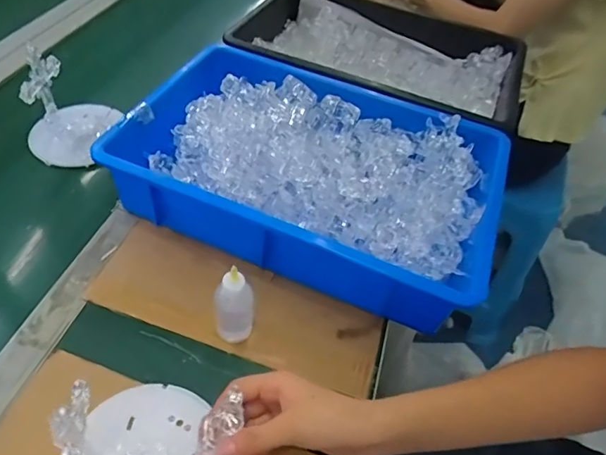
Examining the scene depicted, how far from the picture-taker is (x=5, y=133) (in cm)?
67.1

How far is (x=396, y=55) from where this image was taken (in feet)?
2.71

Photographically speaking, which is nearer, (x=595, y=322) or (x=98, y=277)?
(x=98, y=277)

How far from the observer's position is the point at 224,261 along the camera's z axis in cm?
49.2

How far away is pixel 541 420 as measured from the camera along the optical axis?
0.37m

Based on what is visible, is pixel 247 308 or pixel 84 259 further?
pixel 84 259

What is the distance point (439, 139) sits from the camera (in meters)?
0.56

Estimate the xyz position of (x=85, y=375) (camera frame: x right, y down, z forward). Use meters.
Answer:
(-0.194, 0.132, 0.408)

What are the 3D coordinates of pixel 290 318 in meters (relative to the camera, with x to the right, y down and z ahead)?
(-0.013, 0.093, 0.476)

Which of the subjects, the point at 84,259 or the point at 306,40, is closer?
the point at 84,259

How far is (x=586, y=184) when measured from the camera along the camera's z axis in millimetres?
1452

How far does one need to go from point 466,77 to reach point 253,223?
0.51 metres

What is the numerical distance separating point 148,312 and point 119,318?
0.092ft

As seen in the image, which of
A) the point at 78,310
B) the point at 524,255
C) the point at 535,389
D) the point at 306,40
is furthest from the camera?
the point at 524,255

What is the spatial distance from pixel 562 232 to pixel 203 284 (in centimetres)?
142.3

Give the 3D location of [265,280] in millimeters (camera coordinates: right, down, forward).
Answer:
(-40, 56, 490)

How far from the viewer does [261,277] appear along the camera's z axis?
49.0 cm

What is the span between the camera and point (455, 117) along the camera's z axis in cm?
56.7

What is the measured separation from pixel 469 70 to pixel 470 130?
0.26 m

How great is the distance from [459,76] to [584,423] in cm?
56.6

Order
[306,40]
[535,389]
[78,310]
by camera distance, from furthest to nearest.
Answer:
[306,40] > [78,310] > [535,389]

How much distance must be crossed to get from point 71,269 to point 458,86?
0.64m

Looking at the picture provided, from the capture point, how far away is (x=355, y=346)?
18.35 inches
